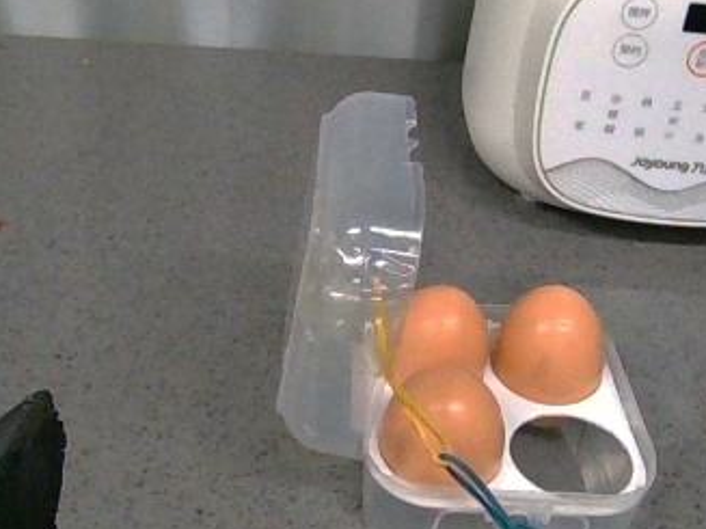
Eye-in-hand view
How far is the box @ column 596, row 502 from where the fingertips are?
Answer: 203 mm
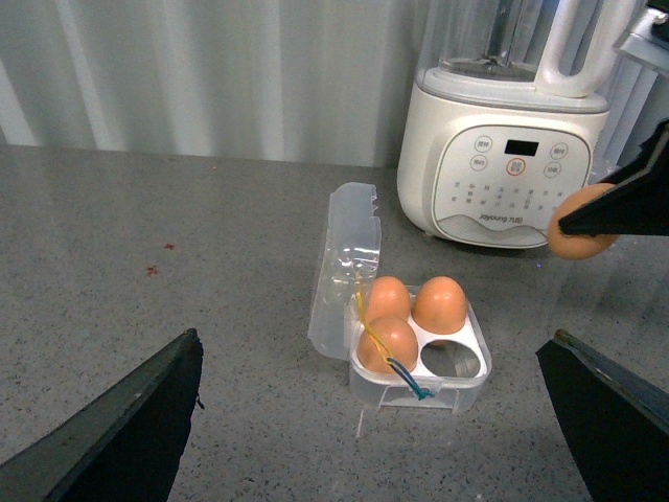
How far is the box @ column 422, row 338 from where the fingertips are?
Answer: 215 mm
